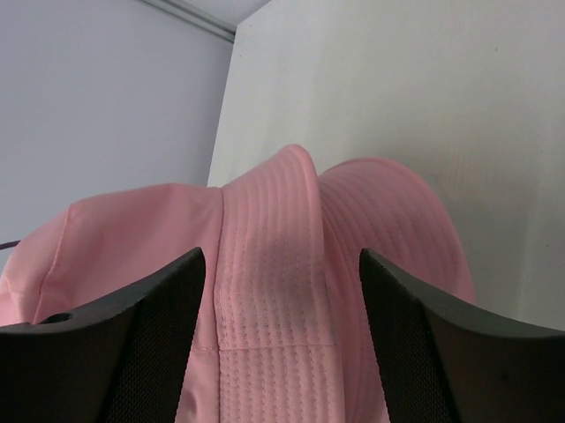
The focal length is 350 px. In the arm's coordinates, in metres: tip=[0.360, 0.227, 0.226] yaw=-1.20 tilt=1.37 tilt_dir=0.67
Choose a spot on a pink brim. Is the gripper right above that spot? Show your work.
Pink brim: pixel (273, 281)
Spot straight below the gripper: (309, 256)
Error right in the image: about -0.018 m
Error up in the image: about -0.010 m
Image right, in the arm's axes = (cos(yaw), sin(yaw)) = (cos(-1.20), sin(-1.20)) = (0.362, -0.932)
Image up, in the arm's axes = (-sin(yaw), cos(yaw)) = (0.932, 0.362)
Move = error right * image right + error up * image up = -0.018 * (0.362, -0.932) + (-0.010) * (0.932, 0.362) = (-0.016, 0.013) m
New position = tip + move = (0.360, 0.227) + (-0.016, 0.013) = (0.344, 0.240) m
Distance to move = sqrt((-0.016)^2 + 0.013^2) = 0.021 m
Lined up (within 0.02 m)? 0.021 >= 0.02, so no
